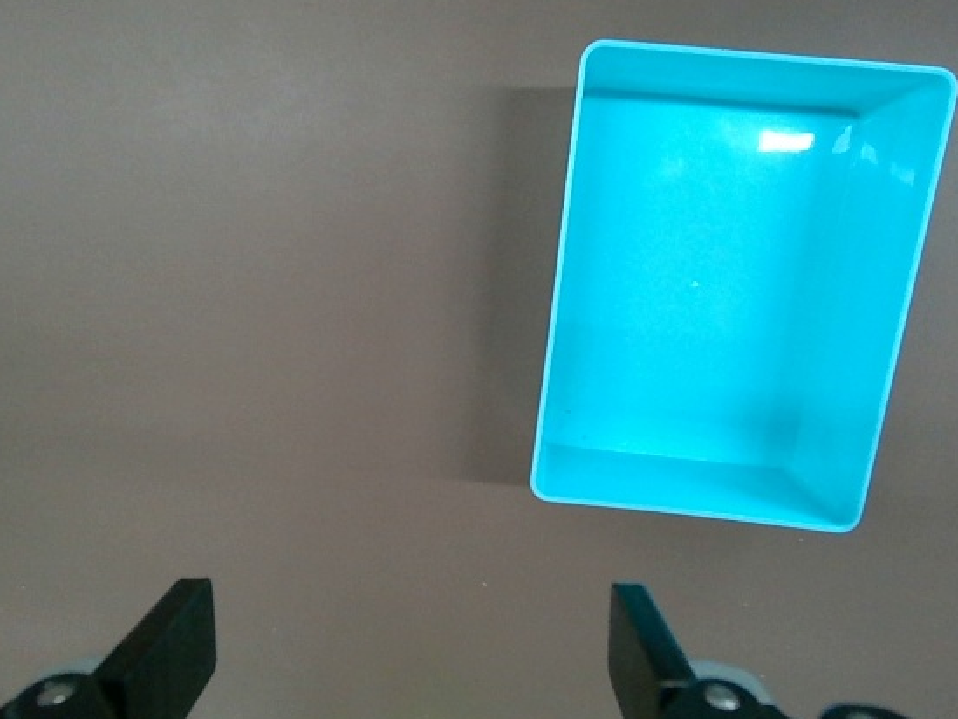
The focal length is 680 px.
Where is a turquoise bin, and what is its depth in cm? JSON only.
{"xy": [747, 198], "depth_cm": 54.4}
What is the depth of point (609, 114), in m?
0.539
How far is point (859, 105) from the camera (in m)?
0.507
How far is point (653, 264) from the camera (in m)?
0.560
